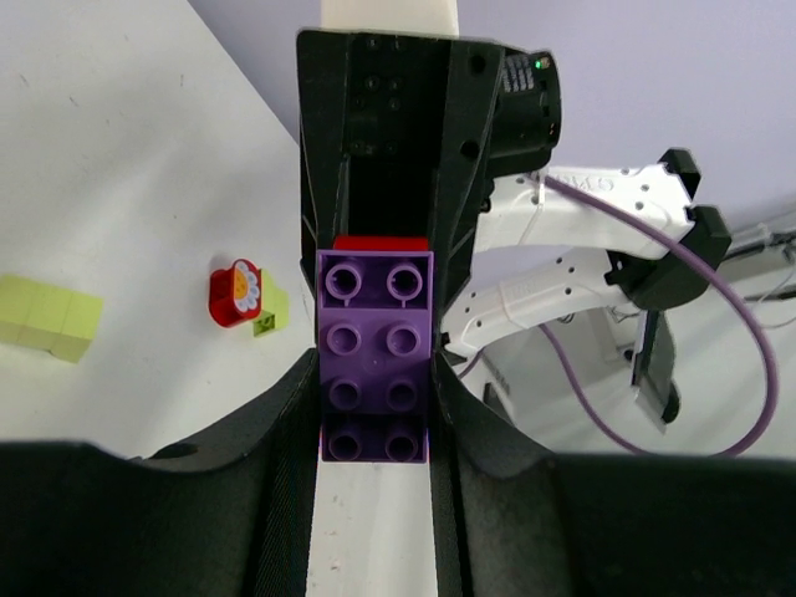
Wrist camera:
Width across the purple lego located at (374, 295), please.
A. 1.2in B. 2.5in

A

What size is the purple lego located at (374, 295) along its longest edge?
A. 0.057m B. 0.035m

A

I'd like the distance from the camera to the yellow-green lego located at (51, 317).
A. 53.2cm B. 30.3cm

B

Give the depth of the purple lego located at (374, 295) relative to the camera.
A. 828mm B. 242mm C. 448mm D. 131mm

D

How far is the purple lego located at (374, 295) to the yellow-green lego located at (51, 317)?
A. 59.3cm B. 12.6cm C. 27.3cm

C

